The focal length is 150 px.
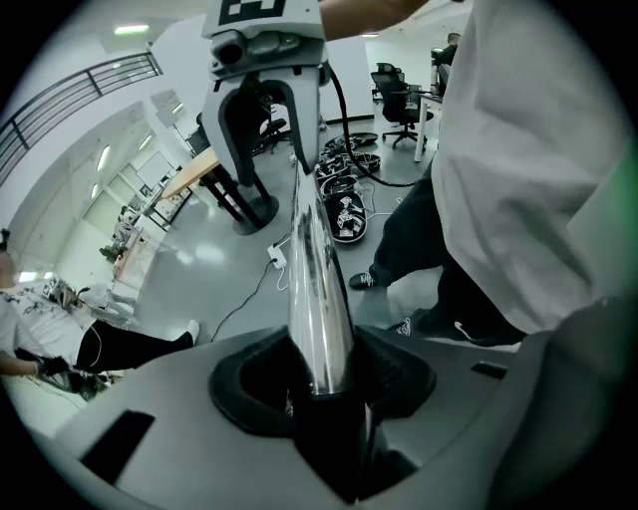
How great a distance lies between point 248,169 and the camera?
0.446 feet

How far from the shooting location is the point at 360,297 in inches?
34.57

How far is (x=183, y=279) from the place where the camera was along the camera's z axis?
1336 millimetres

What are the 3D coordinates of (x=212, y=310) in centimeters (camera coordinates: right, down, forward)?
(-89.1, 49.3, 105.7)

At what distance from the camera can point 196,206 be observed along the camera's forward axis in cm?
217.8

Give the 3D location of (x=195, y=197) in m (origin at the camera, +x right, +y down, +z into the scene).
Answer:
(-2.484, -1.081, 2.431)

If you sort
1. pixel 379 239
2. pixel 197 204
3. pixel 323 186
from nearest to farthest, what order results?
pixel 379 239, pixel 323 186, pixel 197 204

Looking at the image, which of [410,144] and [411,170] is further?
[410,144]

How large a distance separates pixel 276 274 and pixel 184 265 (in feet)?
4.410

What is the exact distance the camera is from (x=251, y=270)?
1165mm

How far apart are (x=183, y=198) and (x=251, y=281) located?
3.241m

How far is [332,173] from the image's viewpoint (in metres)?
1.410

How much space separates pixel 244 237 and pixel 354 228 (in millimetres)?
1048

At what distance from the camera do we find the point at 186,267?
55.97 inches

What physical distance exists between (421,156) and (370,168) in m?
0.815

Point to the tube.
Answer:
(317, 290)

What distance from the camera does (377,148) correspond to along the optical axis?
173.9 cm

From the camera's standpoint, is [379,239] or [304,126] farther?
[379,239]
